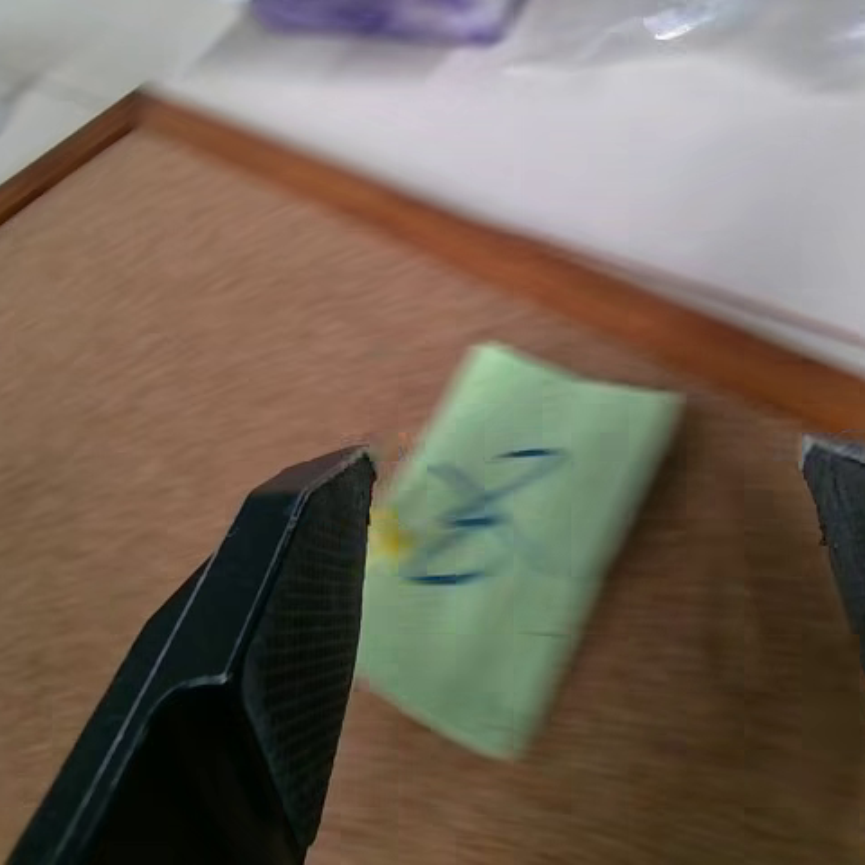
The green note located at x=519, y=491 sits 0.146 meters from the camera.
